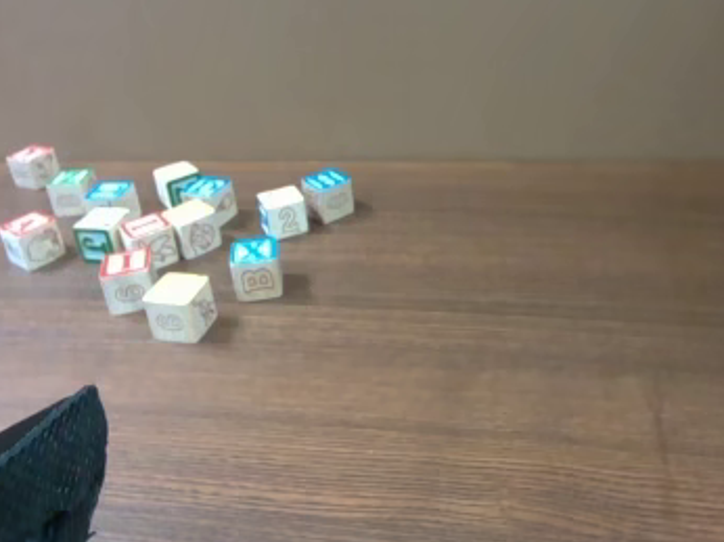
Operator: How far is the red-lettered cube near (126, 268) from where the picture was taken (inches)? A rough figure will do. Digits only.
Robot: 17
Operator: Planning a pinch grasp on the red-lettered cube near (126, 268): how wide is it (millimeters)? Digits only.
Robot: 33
